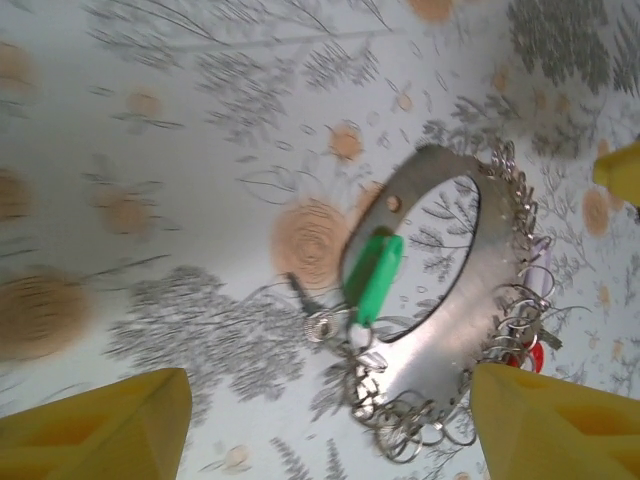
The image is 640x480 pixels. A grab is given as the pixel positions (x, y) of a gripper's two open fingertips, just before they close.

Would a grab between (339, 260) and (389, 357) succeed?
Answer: No

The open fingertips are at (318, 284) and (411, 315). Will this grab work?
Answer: Yes

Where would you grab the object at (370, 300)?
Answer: [[345, 263], [400, 295]]

